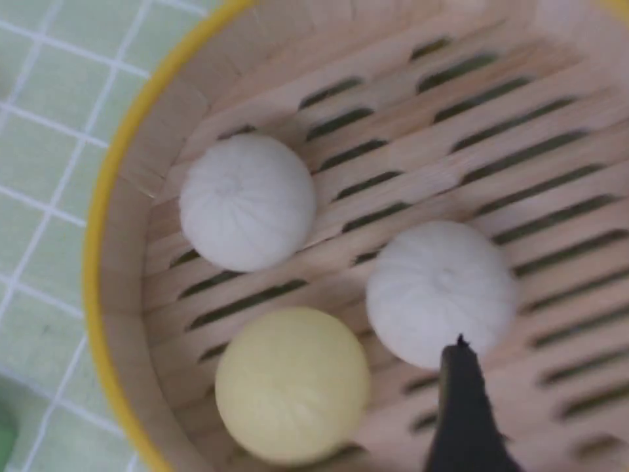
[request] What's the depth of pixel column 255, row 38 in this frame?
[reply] I'd estimate 8.7in.
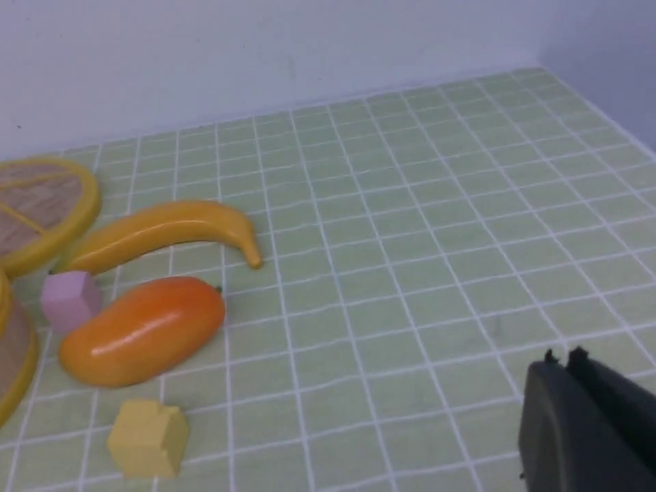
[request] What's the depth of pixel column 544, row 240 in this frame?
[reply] I'd estimate 20.9in.
